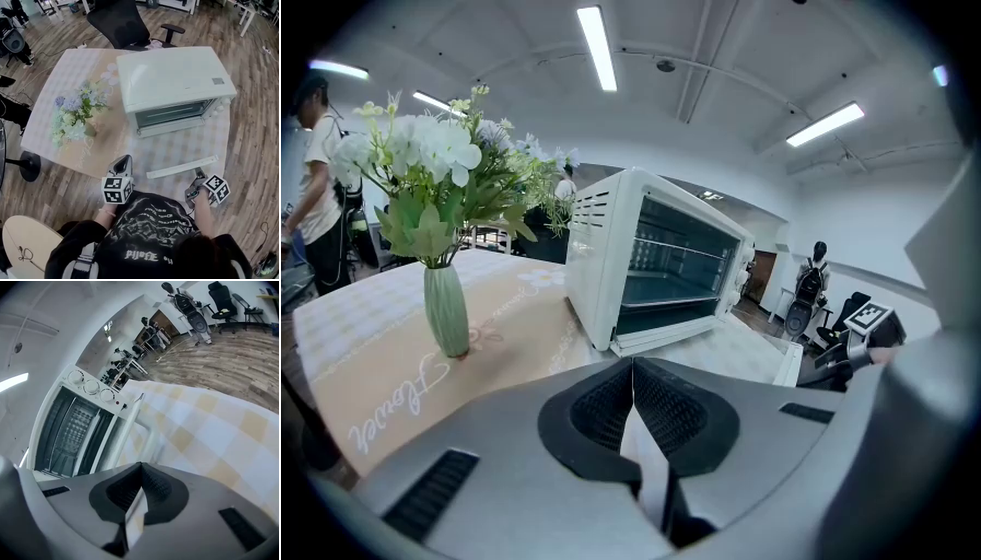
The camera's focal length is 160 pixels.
Between the surface at (527, 328) and the surface at (516, 295), the greater distance from the camera belongs to the surface at (516, 295).
Between the surface at (604, 243) and the surface at (694, 414), the greater distance from the camera belongs to the surface at (604, 243).
Between the surface at (675, 158) and the surface at (758, 251), the greater distance from the camera belongs to the surface at (758, 251).
Looking through the camera, the surface at (598, 401) is about 7.1 cm away.
A straight line from the surface at (604, 243) to the surface at (598, 401) would be 17.7 cm long.
The distance of the surface at (758, 251) from the surface at (694, 414) is about 528.9 cm.
